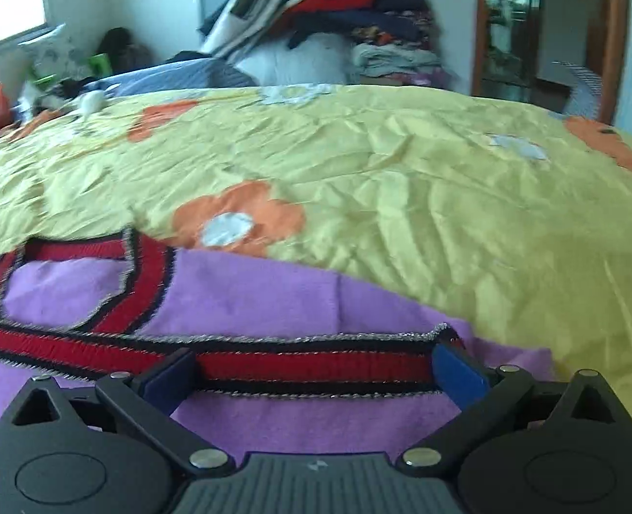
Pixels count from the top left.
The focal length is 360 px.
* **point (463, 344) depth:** 13.5cm.
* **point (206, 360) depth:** 13.6cm.
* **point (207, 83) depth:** 74.9cm.
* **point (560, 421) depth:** 5.7cm.
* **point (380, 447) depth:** 10.8cm.
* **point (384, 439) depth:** 11.1cm.
